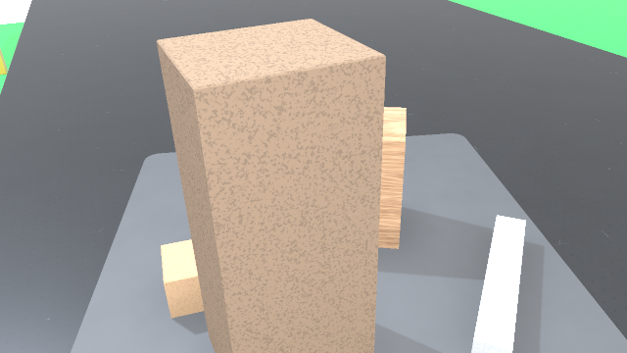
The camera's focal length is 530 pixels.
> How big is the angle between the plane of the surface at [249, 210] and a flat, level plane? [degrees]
90
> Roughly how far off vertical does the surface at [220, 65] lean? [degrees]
90
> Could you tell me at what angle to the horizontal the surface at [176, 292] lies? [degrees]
90
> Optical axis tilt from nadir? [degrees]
60
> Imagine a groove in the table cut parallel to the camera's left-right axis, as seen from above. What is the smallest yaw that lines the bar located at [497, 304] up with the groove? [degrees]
68
